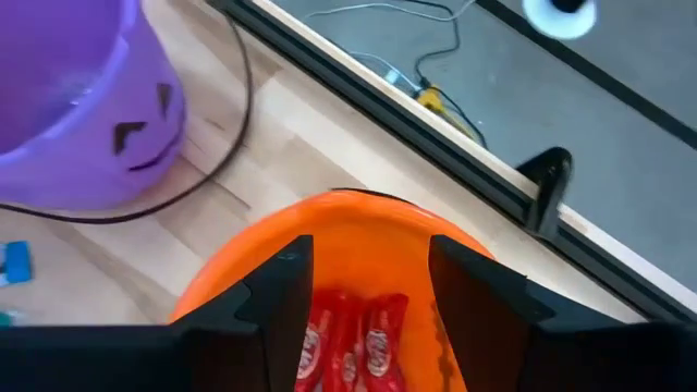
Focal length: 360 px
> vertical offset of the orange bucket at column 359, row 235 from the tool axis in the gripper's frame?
down by 1.2 inches
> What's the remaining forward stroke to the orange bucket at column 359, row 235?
2.9 inches
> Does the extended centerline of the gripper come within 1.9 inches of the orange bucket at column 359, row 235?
yes
